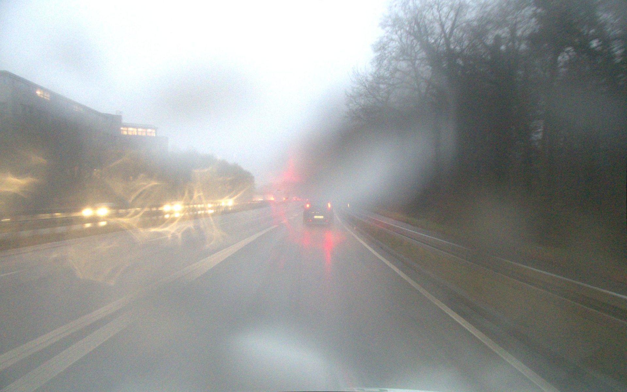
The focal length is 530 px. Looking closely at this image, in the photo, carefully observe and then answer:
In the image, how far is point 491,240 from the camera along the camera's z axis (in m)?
19.8

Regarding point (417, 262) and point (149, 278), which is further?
point (417, 262)

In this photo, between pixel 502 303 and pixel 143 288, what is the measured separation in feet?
18.2

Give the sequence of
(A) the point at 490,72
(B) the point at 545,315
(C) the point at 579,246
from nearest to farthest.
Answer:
1. (B) the point at 545,315
2. (C) the point at 579,246
3. (A) the point at 490,72

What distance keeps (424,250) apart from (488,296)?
6401 mm

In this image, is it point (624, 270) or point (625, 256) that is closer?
point (624, 270)

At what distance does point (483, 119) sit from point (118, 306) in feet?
54.2

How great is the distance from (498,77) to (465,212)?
7749 mm

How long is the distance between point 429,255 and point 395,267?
178 centimetres

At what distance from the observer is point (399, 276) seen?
10.9m

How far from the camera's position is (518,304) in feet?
23.3

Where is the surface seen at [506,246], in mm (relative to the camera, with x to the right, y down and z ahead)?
(6401, 1742, 17973)

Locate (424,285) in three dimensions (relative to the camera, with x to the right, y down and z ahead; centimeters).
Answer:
(192, 160, 958)

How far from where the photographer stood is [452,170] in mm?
31652

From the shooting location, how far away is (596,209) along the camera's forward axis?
584 inches

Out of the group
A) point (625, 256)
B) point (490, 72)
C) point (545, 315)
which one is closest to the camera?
point (545, 315)

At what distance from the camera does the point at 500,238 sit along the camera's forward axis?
1918 centimetres

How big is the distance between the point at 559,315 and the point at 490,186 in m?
26.3

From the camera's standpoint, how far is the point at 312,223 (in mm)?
27159

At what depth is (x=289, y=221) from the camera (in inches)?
1073

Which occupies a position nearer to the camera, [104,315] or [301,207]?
[104,315]

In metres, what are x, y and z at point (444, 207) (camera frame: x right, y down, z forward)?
(7.99, 0.87, 33.52)

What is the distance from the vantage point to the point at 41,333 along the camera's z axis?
5707 millimetres
